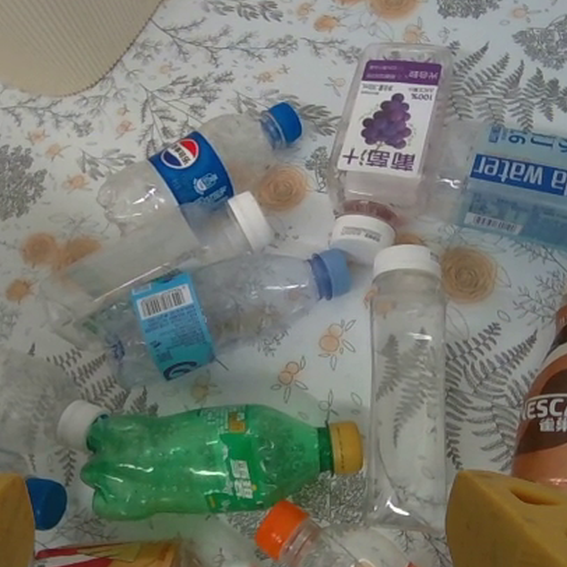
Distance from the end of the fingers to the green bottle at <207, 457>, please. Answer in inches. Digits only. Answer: 8.6
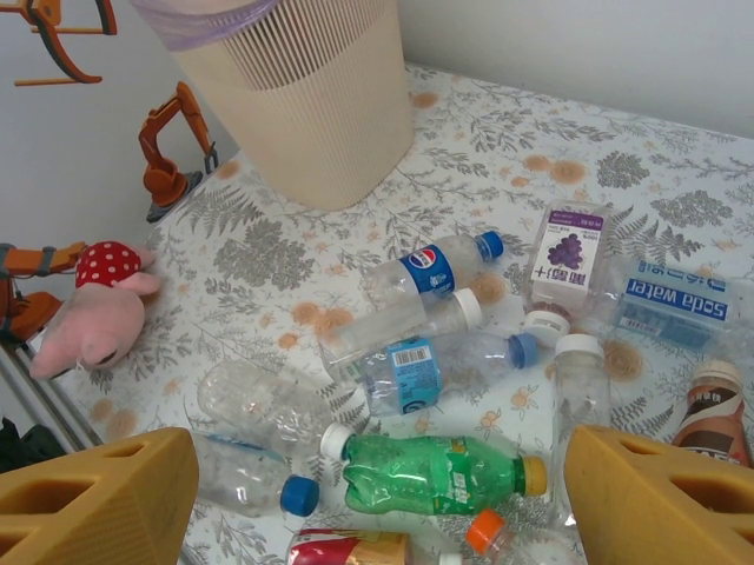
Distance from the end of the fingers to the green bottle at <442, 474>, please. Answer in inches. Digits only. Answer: 11.5
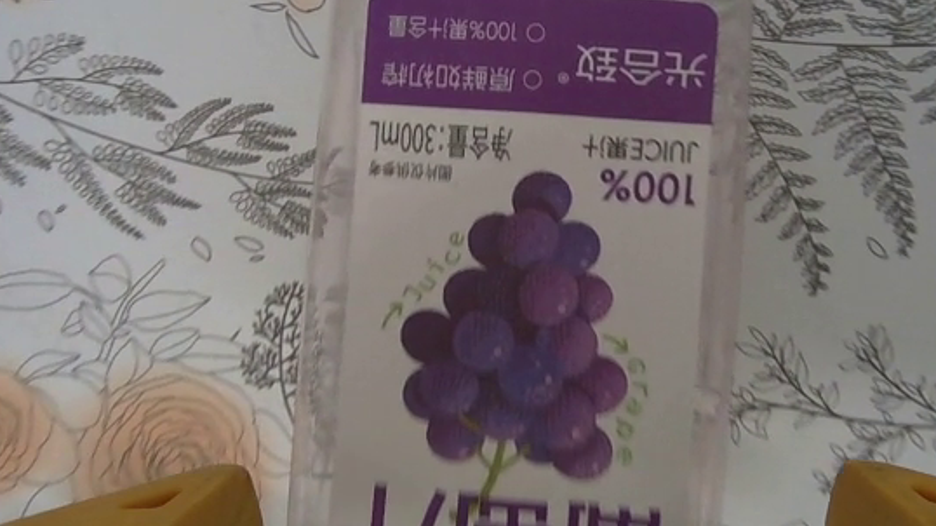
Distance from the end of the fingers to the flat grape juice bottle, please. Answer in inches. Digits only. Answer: 1.2
